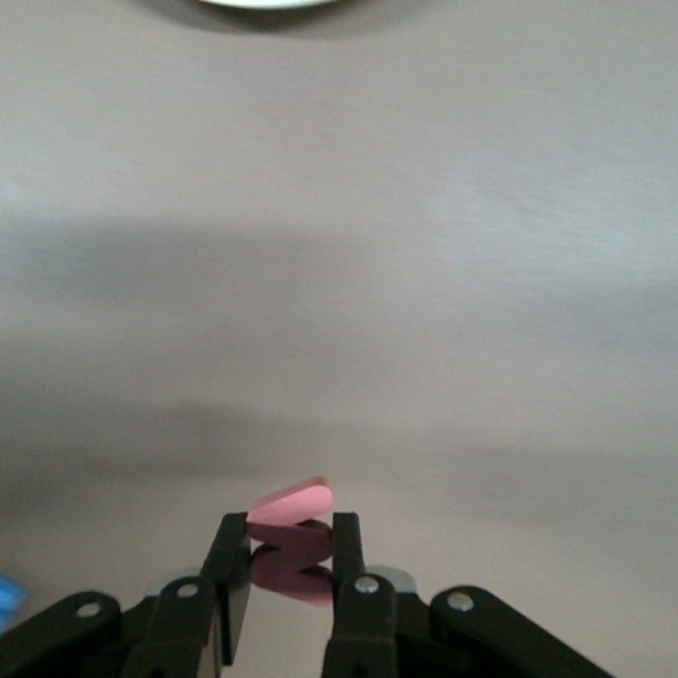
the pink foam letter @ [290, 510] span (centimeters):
2.4
